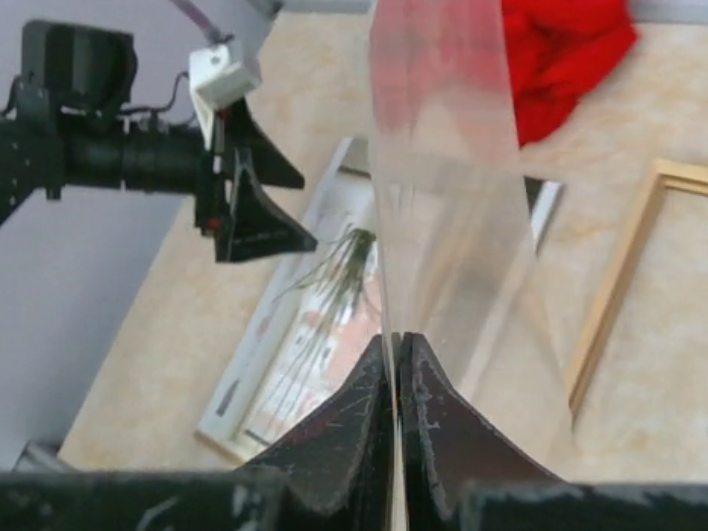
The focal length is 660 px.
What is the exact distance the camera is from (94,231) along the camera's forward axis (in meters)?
0.93

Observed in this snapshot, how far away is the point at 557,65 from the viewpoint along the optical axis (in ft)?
2.17

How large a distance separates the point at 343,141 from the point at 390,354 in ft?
2.40

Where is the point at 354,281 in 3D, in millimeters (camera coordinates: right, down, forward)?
(2, 18, 746)

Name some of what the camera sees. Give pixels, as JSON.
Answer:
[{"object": "clear sheet", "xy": [449, 111]}]

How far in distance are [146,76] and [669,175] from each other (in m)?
0.70

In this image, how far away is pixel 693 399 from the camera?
0.53 meters

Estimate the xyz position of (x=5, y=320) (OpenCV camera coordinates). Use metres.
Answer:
(-0.435, 0.069, 0.865)

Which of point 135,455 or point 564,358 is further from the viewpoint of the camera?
point 135,455

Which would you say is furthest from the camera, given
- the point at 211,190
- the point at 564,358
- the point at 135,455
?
the point at 135,455

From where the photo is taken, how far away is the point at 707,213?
572 mm

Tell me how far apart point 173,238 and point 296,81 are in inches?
10.98

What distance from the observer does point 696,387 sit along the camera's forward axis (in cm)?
52.7

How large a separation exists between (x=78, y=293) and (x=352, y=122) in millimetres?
441

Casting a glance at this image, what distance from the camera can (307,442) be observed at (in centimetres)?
8.6

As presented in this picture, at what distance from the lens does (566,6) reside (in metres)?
0.65

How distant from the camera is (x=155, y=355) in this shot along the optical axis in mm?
870

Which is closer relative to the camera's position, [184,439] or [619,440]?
[619,440]
